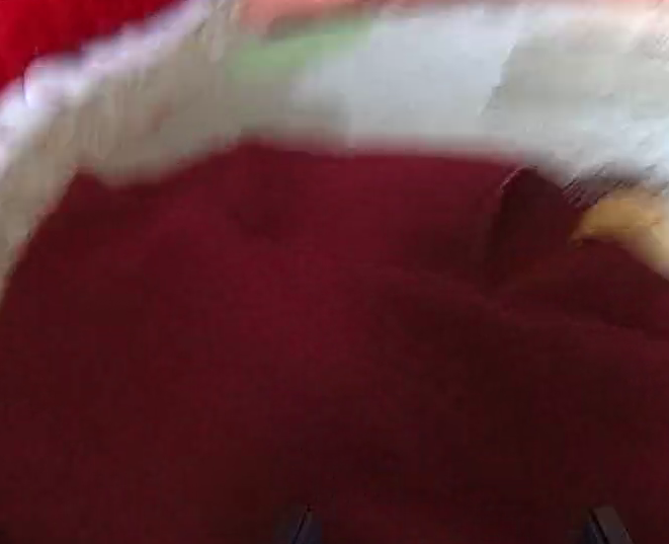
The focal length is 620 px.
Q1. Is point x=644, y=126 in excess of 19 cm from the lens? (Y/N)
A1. Y

